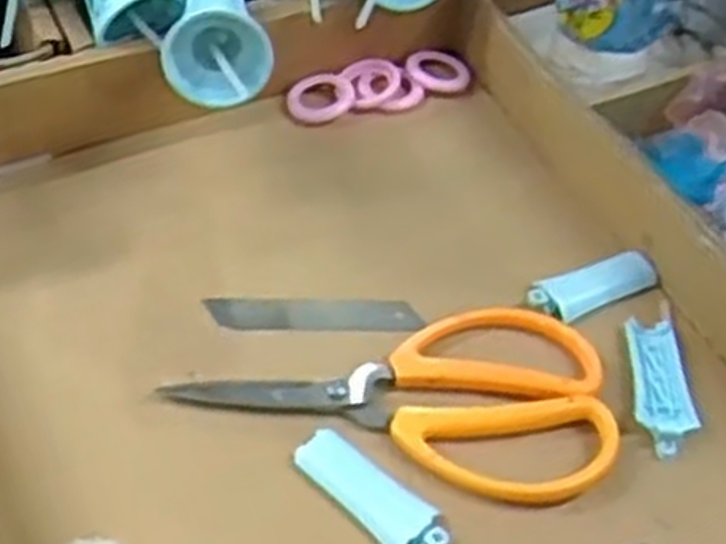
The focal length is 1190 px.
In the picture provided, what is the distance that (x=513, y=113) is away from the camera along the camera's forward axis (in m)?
0.66

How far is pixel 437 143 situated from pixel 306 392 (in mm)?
182

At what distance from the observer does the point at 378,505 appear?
0.49 m

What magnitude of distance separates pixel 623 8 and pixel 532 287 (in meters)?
0.16

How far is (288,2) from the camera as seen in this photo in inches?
24.82

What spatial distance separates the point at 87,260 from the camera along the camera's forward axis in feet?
1.84

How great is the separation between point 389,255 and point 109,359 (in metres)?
0.14

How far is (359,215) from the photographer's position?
59.8cm

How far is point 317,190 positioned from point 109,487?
0.644 ft

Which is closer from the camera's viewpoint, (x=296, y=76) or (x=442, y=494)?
(x=442, y=494)

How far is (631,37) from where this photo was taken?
2.047 feet

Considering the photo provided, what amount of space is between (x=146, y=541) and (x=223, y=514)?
0.104 ft

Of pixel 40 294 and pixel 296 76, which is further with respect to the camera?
pixel 296 76

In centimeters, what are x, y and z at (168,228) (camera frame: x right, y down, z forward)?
(-9.4, -2.1, 57.7)

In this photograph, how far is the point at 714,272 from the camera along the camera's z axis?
54.7cm

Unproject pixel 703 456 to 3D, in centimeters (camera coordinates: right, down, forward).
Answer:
(14.5, 7.8, 51.4)

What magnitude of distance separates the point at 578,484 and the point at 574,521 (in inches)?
0.60

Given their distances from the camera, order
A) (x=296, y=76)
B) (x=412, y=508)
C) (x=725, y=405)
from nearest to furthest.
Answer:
(x=412, y=508)
(x=725, y=405)
(x=296, y=76)

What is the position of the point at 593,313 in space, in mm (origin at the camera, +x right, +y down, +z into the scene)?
(111, 20, 574)

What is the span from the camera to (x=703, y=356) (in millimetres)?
562

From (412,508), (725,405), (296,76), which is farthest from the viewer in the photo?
(296,76)

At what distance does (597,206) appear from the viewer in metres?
0.62
